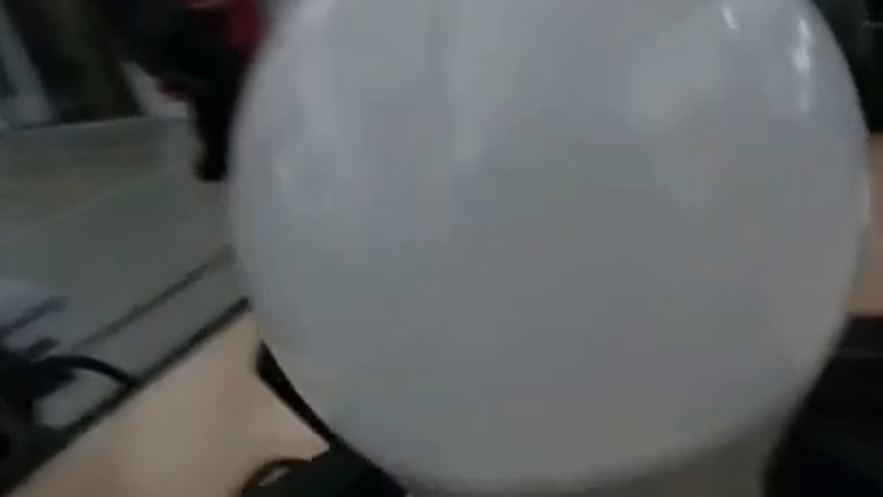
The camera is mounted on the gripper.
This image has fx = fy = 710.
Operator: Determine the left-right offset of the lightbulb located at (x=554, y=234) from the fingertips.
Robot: 8mm left
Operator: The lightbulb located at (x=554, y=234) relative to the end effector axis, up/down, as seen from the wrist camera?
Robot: 43mm up
